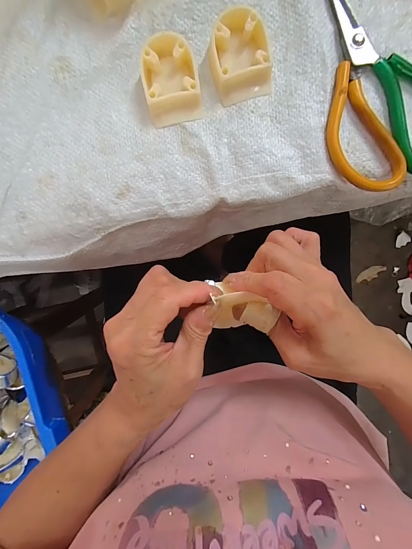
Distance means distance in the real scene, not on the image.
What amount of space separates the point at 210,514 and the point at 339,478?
9.4cm

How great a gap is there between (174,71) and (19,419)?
1.835ft

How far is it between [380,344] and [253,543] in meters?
0.145

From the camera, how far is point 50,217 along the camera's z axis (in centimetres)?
24.2

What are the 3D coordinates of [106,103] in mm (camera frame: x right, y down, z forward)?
(-89, -152, 236)

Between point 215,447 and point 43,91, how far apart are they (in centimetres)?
33.5

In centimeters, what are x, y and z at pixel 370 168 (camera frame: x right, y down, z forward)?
(14.6, -9.4, 23.6)

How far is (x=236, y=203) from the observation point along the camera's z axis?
0.243 m

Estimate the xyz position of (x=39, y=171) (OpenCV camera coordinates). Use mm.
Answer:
(-150, -93, 240)

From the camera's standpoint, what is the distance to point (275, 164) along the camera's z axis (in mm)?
234

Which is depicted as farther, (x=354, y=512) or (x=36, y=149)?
(x=36, y=149)

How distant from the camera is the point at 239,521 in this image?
0.163 meters

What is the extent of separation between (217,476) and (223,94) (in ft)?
1.012

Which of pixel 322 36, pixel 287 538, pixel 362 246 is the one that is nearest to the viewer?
pixel 287 538

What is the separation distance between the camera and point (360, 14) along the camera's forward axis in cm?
22.5

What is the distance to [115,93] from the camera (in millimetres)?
235

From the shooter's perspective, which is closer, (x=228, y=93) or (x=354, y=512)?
(x=354, y=512)

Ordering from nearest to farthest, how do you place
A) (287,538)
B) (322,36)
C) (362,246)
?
(287,538), (322,36), (362,246)

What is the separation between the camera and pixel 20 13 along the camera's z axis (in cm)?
22.8

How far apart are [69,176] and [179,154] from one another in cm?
10.1

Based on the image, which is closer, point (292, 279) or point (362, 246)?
point (292, 279)

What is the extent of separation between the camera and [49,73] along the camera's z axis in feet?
0.747

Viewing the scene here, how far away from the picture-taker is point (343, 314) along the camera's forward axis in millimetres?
166
